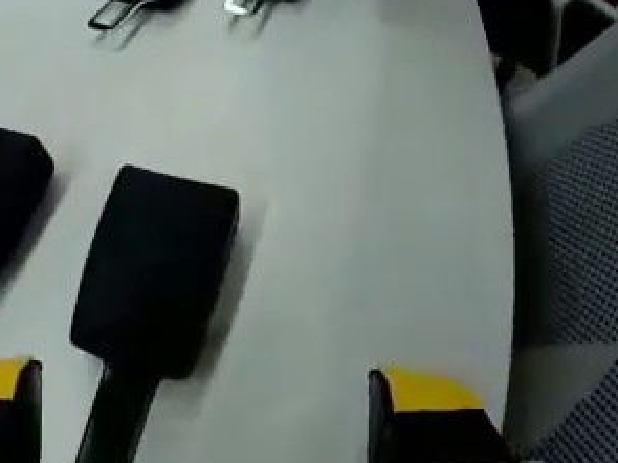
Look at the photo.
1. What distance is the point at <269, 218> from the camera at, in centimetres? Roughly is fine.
19 cm.
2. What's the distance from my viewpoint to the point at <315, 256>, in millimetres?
191 mm.
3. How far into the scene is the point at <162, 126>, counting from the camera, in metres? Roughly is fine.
0.20 m.
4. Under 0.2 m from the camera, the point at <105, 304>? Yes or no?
Yes.
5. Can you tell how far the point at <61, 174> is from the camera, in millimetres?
180 mm.
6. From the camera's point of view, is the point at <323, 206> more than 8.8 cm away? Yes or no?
Yes.
